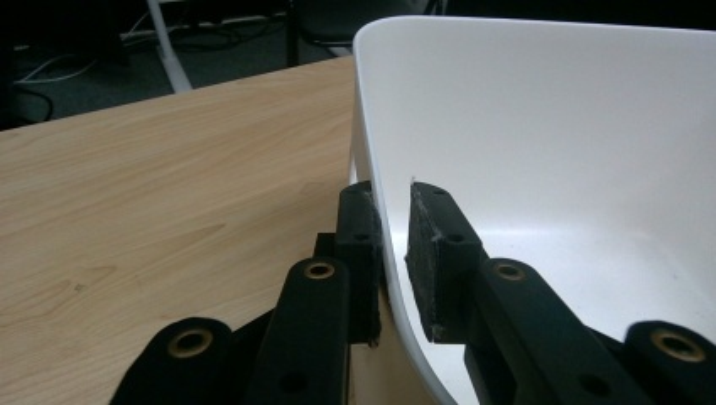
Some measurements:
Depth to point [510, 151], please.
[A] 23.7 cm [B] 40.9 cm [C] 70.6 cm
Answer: A
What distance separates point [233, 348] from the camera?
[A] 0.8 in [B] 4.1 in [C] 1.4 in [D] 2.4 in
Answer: D
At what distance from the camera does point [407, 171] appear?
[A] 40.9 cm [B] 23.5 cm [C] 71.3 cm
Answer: B
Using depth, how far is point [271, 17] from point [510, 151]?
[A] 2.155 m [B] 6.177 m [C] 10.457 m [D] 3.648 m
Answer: A
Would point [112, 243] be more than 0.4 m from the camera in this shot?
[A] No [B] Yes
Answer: A
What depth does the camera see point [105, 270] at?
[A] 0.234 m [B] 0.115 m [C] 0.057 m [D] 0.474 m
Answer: A
